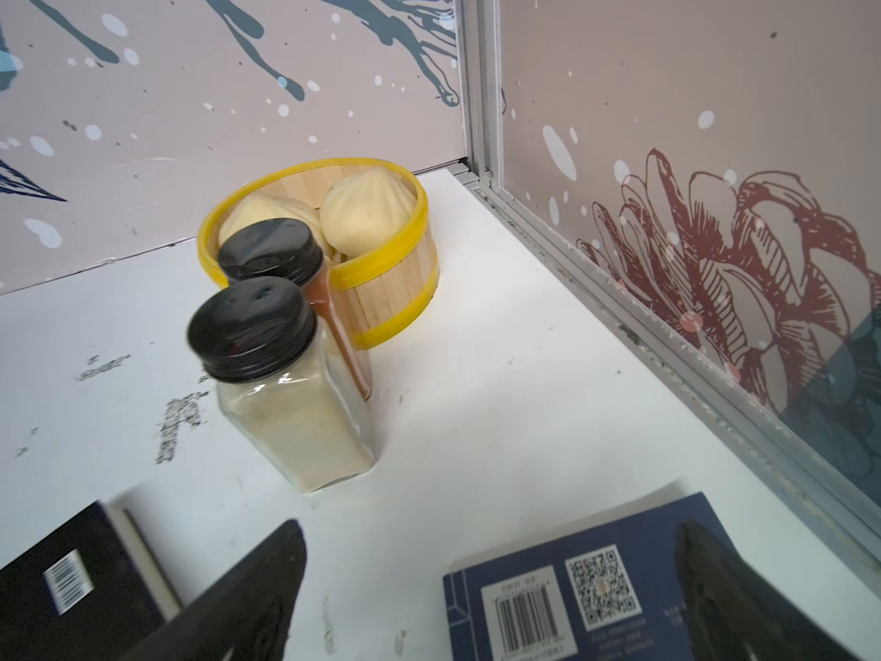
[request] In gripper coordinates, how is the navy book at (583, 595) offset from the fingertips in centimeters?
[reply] right by 3.9cm; down by 8.0cm; forward by 3.2cm
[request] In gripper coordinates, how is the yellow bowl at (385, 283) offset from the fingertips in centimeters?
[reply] left by 7.2cm; up by 0.2cm; forward by 17.0cm
